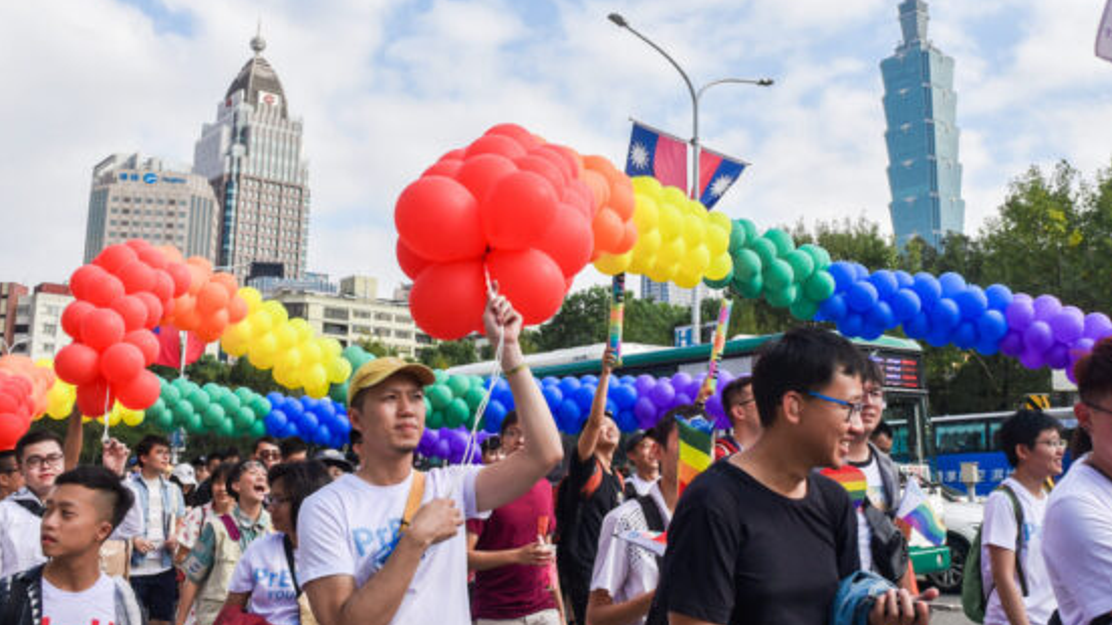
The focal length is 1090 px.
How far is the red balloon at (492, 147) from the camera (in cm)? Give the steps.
Opposite edges: (465, 148), (526, 149)
True span ~ 35.0 cm
Span in the image = sqrt((526 - 465)**2 + (149 - 148)**2) = 61 px
Distance from the camera = focal length * true span / span in the image = 1090 * 35.0 / 61 = 625.4 cm
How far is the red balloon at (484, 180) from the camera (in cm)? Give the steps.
Opposite edges: (470, 193), (507, 157)
True span ~ 27.0 cm
Span in the image = sqrt((507 - 470)**2 + (193 - 157)**2) = 52 px
Distance from the camera = focal length * true span / span in the image = 1090 * 27.0 / 52 = 566.0 cm
